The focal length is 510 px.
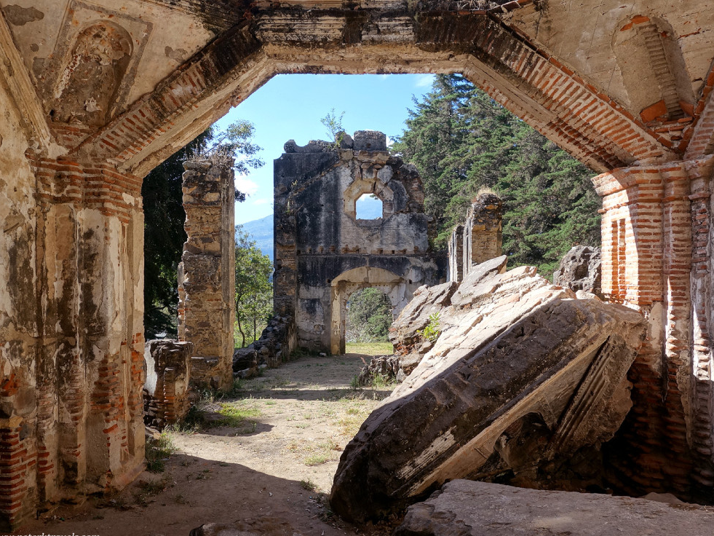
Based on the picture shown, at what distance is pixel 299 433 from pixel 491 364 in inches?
140

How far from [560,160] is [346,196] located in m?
10.4

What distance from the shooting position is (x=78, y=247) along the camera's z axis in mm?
4812

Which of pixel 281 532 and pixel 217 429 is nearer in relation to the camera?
pixel 281 532

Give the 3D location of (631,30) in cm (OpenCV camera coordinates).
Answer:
(273, -237, 508)

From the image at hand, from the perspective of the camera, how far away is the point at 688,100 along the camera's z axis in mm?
5145

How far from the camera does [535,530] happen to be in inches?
118

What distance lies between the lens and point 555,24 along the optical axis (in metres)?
5.02

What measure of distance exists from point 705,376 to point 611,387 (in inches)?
35.4

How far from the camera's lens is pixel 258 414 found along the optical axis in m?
8.32

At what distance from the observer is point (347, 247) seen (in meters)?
17.4

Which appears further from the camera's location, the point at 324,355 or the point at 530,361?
the point at 324,355

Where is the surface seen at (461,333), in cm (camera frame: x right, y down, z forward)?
(130, 82, 636)

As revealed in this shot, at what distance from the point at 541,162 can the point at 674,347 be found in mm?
19694

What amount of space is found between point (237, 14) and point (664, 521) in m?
5.44

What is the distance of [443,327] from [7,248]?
6.19 m

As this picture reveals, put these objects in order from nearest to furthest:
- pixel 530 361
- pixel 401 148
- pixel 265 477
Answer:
1. pixel 530 361
2. pixel 265 477
3. pixel 401 148

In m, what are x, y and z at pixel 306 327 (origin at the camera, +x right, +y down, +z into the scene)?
(-1.71, 2.02, 17.28)

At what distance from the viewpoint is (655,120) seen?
17.4ft

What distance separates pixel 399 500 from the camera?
413cm

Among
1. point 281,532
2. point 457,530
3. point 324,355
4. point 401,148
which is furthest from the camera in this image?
point 401,148

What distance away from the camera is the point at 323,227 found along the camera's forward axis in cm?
1749

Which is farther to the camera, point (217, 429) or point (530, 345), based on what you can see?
point (217, 429)
